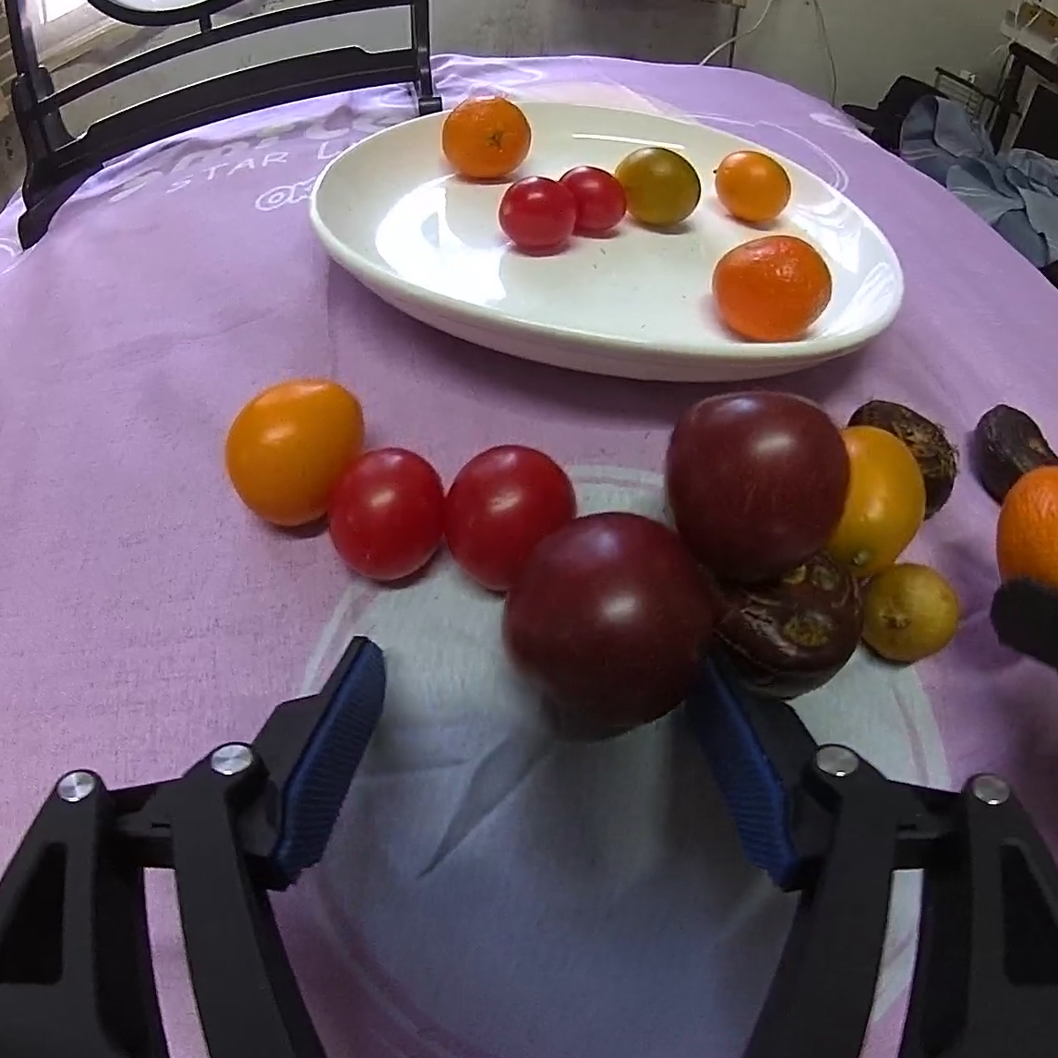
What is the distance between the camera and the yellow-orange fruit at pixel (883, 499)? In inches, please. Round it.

About 5 inches.

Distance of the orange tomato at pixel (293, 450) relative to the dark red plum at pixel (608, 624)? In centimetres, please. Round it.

About 8 centimetres.

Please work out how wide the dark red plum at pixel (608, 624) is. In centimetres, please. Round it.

About 4 centimetres.

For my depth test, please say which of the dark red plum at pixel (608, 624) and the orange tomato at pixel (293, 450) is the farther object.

The orange tomato.

